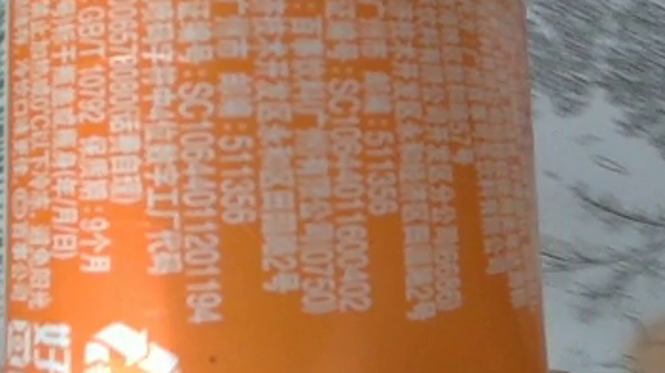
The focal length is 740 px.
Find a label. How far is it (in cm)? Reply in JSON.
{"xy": [269, 211], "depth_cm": 5.8}
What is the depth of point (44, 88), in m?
0.063
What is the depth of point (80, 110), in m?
0.061
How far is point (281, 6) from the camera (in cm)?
6.1
